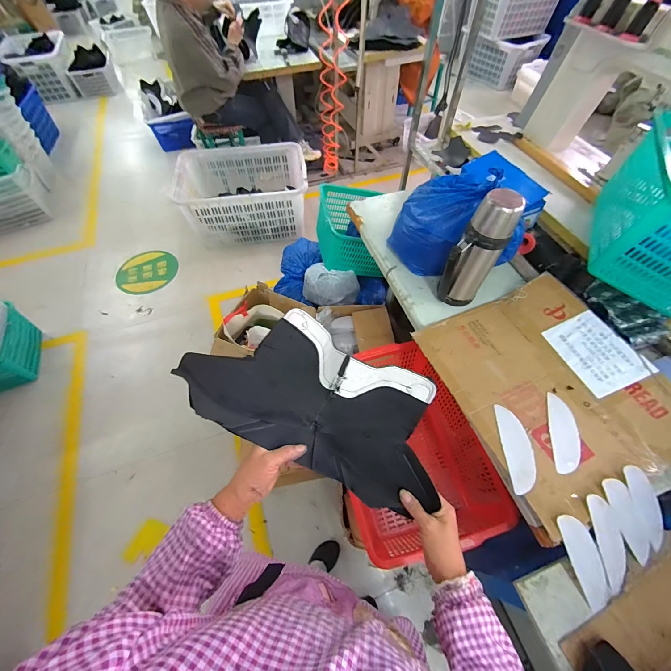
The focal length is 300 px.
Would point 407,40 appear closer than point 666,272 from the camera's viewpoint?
No

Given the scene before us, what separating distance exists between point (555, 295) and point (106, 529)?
1.861 metres

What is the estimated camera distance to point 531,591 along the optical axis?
2.021 ft

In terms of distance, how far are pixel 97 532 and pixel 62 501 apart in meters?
0.292

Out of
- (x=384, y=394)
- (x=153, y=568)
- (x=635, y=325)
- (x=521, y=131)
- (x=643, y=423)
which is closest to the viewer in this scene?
(x=153, y=568)

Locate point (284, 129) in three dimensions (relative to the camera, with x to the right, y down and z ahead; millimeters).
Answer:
(-376, -1526, 2254)

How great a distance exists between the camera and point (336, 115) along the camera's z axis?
2184 mm

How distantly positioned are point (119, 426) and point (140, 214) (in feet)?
5.386

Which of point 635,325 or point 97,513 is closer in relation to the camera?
point 635,325

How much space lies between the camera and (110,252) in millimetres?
2102

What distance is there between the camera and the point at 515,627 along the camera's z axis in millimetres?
1032

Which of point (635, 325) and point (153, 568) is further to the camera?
point (635, 325)

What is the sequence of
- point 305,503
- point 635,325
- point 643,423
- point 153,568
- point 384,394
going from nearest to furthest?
point 153,568 → point 384,394 → point 643,423 → point 635,325 → point 305,503

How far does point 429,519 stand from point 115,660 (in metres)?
0.380

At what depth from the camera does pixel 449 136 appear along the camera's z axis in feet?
4.690

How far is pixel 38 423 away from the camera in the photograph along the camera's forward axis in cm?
153.3

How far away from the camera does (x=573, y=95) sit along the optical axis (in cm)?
118.1

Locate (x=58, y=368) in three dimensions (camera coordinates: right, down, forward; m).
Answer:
(-1.488, 0.179, 1.634)

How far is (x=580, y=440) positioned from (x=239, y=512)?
0.759 m

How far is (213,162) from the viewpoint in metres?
2.133

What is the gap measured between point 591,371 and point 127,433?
186.1 centimetres

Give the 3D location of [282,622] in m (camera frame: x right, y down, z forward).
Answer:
(-0.048, 0.255, 0.270)

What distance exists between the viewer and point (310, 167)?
2.537 meters
